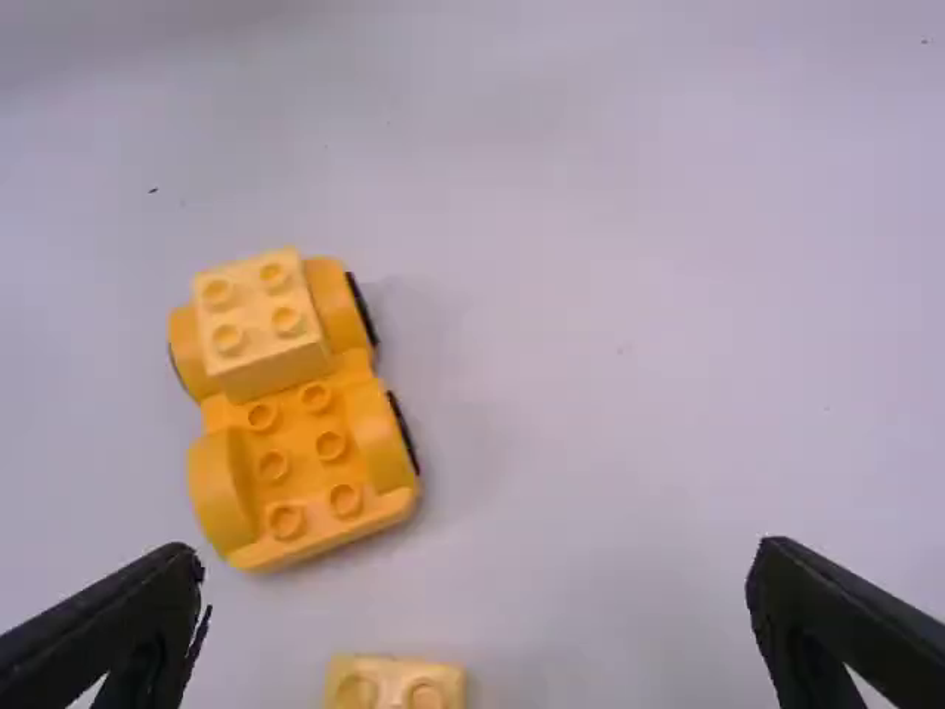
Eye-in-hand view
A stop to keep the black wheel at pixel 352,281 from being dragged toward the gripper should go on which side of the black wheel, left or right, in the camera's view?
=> right
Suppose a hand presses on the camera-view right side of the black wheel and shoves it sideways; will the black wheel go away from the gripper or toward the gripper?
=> away from the gripper
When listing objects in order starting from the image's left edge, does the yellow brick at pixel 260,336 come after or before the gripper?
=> before
